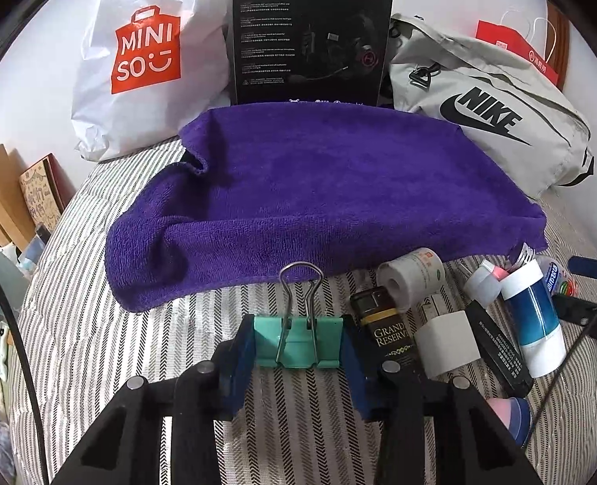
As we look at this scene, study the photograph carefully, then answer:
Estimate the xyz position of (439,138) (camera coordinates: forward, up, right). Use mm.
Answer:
(270, 146, 192)

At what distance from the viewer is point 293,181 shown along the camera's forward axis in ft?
0.643

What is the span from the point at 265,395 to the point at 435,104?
387 millimetres

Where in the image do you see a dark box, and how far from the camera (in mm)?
(387, 333), 111 mm

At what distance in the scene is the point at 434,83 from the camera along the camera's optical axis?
0.255 m

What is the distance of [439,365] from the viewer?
0.088 meters

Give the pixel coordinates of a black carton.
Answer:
(309, 45)

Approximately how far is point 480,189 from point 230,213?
0.267 m

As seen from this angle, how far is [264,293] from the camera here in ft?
0.445

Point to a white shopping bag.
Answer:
[144, 64]

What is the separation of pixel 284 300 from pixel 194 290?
54mm

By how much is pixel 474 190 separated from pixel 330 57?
0.815ft

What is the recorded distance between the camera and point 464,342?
0.298 feet

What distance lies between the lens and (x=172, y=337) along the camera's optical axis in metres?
0.114

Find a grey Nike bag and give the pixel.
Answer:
[491,116]

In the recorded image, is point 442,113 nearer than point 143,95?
No

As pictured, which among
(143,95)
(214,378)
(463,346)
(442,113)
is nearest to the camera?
(214,378)

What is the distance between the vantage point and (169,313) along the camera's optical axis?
0.407 feet

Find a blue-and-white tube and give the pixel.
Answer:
(533, 317)

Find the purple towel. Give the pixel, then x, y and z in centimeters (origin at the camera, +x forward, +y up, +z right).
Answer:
[302,191], at (18.7, 4.0, 0.3)

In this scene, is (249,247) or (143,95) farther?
(143,95)

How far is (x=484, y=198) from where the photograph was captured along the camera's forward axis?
0.683ft

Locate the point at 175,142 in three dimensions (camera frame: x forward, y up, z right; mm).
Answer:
(268, 133, -159)
